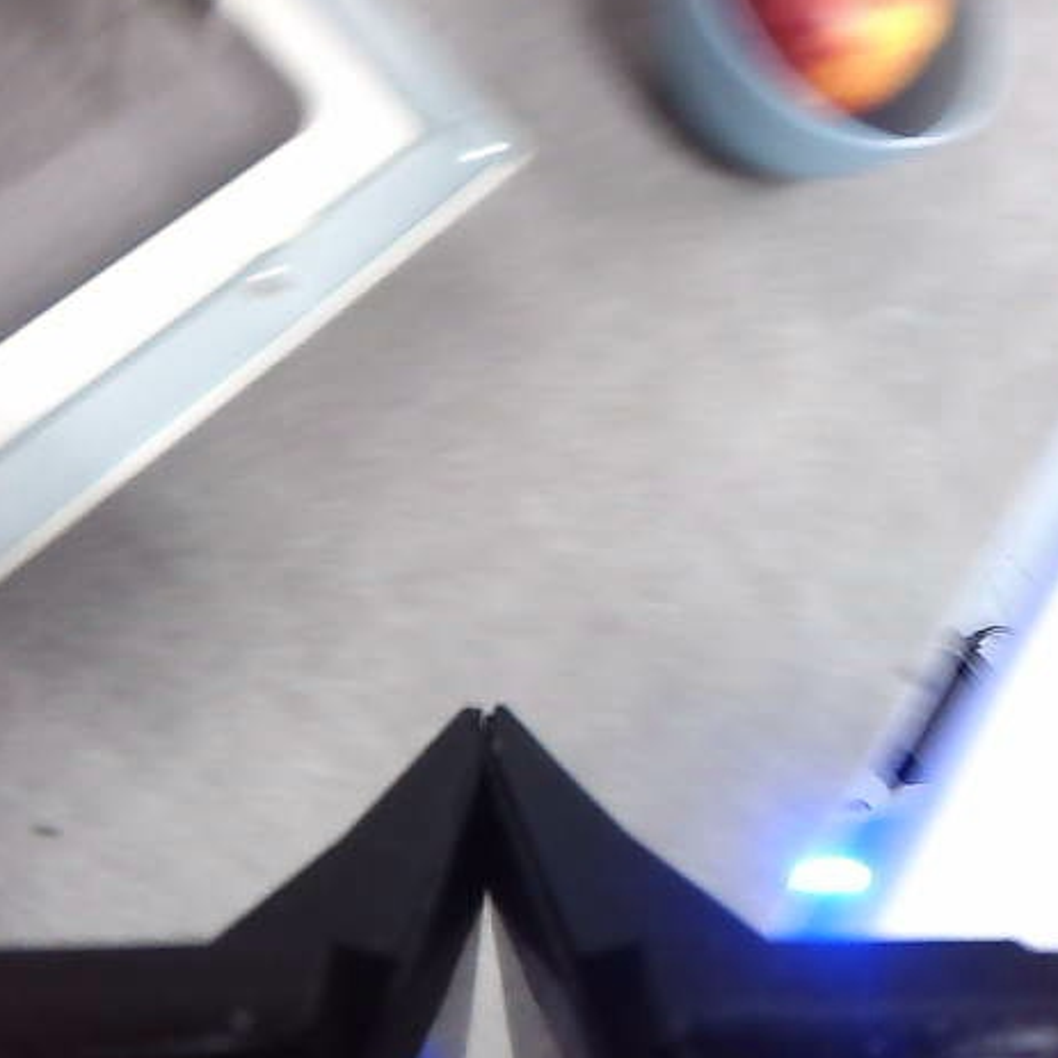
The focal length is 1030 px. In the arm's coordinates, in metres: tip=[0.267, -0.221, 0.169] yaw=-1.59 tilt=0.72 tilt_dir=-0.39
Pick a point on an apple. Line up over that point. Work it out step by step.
Apple: pixel (855, 39)
Spot straight below the gripper: (305, 806)
Error right in the image ≈ 0.162 m
Error up in the image ≈ 0.244 m
Image right, in the arm's axes = (cos(yaw), sin(yaw)) = (cos(-1.59), sin(-1.59)) = (-0.019, -1.000)
Image up, in the arm's axes = (-sin(yaw), cos(yaw)) = (1.000, -0.019)
Move = error right × image right + error up × image up = 0.162 × (-0.019, -1.000) + 0.244 × (1.000, -0.019) = (0.241, -0.167) m
Target = tip + move = (0.267, -0.221) + (0.241, -0.167) = (0.508, -0.388) m
Length of the move = √(0.241² + (-0.167)²) = 0.293 m
Already lined up (within 0.02 m)? 0.293 ≥ 0.02, so no
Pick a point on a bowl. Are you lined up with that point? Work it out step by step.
Bowl: pixel (727, 78)
Spot straight below the gripper: (305, 806)
Error right in the image ≈ 0.122 m
Error up in the image ≈ 0.230 m
Image right, in the arm's axes = (cos(yaw), sin(yaw)) = (cos(-1.59), sin(-1.59)) = (-0.019, -1.000)
Image up, in the arm's axes = (-sin(yaw), cos(yaw)) = (1.000, -0.019)
Move = error right × image right + error up × image up = 0.122 × (-0.019, -1.000) + 0.230 × (1.000, -0.019) = (0.228, -0.126) m
Target = tip + move = (0.267, -0.221) + (0.228, -0.126) = (0.495, -0.347) m
Length of the move = √(0.228² + (-0.126)²) = 0.260 m
Lined up (within 0.02 m)? 0.260 ≥ 0.02, so no
